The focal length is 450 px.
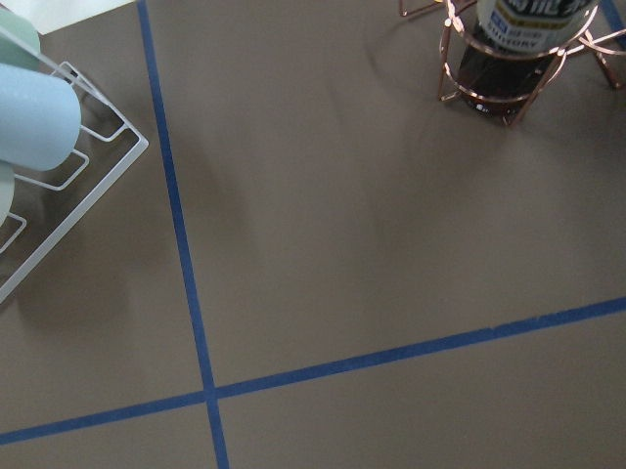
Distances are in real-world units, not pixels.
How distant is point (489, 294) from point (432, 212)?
7.7 cm

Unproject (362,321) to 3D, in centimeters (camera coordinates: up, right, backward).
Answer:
(-6.8, 3.9, -36.7)

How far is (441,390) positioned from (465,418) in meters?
0.026

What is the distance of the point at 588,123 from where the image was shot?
357 millimetres

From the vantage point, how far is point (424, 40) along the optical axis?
0.394 metres

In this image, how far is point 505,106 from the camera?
34.3cm

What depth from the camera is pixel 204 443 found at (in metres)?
0.376

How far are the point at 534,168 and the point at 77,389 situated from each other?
1.417 feet

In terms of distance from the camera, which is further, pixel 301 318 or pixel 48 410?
pixel 48 410

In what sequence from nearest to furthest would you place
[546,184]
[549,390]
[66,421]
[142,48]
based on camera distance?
[549,390]
[546,184]
[66,421]
[142,48]

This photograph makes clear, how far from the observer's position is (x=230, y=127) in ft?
1.368

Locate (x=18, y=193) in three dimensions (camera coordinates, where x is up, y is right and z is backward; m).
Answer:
(0.043, -0.292, -0.449)

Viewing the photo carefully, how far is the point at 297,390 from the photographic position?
0.368 metres

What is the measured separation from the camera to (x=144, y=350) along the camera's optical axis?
1.308ft

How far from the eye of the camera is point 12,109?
0.310 m

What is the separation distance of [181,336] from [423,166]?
252mm

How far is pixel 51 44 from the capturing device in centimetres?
47.2

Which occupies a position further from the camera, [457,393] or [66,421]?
[66,421]

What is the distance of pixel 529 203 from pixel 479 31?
0.461 feet

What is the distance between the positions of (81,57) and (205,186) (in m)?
0.202

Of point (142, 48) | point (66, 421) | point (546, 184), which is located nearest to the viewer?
point (546, 184)

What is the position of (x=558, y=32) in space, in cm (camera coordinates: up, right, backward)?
(11.4, 13.7, -25.3)

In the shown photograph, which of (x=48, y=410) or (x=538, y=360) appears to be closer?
(x=538, y=360)
